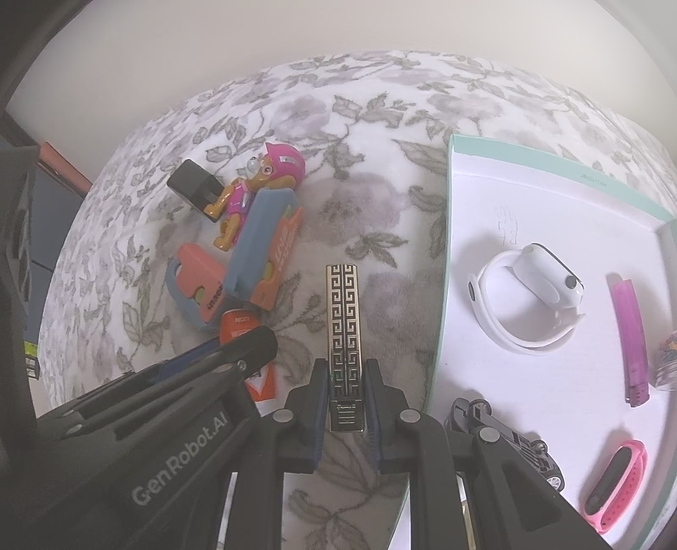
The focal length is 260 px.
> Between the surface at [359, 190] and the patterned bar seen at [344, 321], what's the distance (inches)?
3.6in
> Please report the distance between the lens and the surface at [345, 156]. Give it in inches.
6.8in
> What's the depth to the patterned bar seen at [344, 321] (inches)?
4.7in
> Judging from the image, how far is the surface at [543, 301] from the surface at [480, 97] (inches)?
7.9in
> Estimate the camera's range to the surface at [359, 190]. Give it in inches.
6.3in
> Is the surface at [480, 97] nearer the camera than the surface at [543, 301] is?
No
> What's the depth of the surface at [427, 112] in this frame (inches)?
6.7in
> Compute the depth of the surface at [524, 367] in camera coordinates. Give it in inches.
4.1in
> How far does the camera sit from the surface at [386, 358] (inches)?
5.0in
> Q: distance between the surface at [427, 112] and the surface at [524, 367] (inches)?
8.0in
